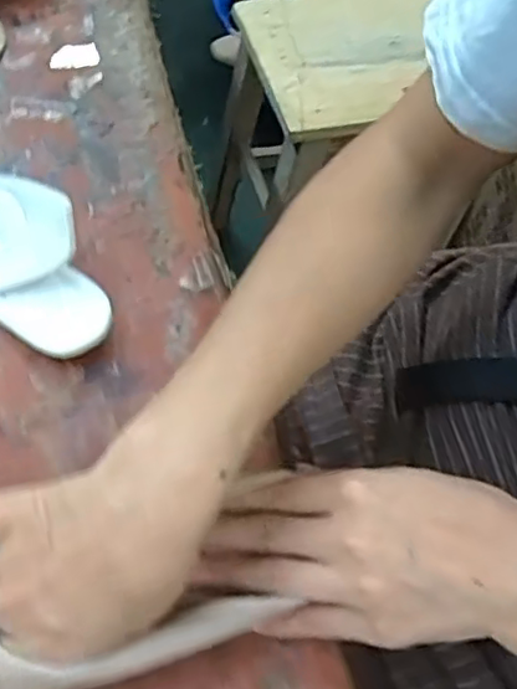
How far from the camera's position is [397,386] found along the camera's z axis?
18.46 inches

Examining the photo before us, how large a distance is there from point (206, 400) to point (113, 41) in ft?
1.19

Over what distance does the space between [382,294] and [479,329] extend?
10.4 cm

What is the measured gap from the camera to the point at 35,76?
0.51m

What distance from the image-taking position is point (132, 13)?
55.5 cm

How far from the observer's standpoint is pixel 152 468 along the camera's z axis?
305mm

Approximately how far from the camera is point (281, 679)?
372 millimetres

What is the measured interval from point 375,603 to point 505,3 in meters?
0.25

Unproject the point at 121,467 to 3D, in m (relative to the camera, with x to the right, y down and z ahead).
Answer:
(-0.060, 0.050, 0.308)

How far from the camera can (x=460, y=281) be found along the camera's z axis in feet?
1.68

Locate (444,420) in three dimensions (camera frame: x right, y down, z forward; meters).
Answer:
(0.102, 0.039, 0.440)

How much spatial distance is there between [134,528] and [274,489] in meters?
0.09

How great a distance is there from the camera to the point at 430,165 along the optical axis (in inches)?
13.68

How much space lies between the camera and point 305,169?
2.857 ft

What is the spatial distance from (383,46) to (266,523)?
720mm

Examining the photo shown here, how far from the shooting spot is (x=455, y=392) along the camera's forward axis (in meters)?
0.43

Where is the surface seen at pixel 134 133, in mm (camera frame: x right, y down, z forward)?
(-93, -158, 505)
